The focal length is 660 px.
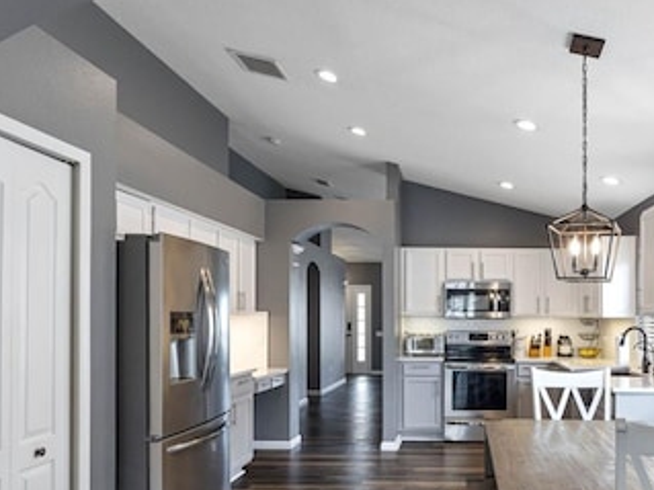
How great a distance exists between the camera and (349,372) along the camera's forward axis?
1451 cm

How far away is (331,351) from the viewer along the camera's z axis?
39.9ft

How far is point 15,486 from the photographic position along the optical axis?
287 cm

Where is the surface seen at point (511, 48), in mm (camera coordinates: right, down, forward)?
(909, -958, 3240)

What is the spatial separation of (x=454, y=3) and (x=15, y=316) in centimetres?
225

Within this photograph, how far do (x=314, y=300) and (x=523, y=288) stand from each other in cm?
531

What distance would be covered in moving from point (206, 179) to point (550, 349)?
4.14 m

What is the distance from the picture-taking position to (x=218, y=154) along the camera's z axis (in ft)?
20.6

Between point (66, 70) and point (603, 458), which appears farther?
point (66, 70)

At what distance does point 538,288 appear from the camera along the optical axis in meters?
7.08

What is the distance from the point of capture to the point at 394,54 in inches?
149

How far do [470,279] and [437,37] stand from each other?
4217mm

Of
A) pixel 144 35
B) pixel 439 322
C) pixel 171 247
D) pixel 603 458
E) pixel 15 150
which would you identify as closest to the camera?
pixel 603 458

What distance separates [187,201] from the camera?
5026mm

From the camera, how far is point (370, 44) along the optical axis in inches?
147

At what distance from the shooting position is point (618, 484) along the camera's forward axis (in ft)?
5.80

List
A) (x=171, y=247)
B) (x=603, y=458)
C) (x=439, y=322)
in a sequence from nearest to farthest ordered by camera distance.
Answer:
1. (x=603, y=458)
2. (x=171, y=247)
3. (x=439, y=322)

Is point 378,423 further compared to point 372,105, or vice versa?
point 378,423

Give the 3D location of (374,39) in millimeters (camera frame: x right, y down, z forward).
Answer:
(273, -1079, 3671)

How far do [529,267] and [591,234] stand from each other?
167 inches

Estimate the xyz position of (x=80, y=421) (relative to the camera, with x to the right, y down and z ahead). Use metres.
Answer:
(-1.11, 0.83, 3.25)

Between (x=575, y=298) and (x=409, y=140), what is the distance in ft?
9.18
